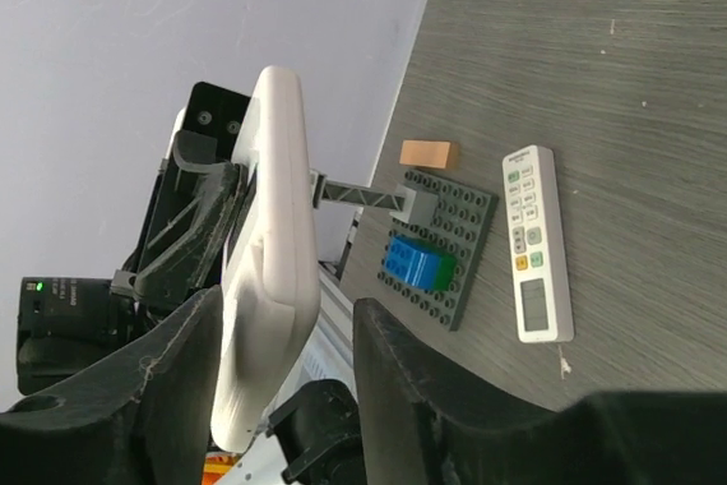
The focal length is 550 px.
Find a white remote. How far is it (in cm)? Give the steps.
Location: (535, 232)
Edge pixels: (527, 147), (547, 341)
Apparent span = sqrt((547 - 527)^2 + (341 - 147)^2) = 195 px
True span ≈ 14.8 cm
Depth = focal length * true span / apparent span = 550 * 14.8 / 195 = 41.7 cm
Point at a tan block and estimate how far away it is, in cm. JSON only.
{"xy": [430, 153], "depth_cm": 53.9}
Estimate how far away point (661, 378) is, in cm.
33.7
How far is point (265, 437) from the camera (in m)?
0.466
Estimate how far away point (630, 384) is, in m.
0.354
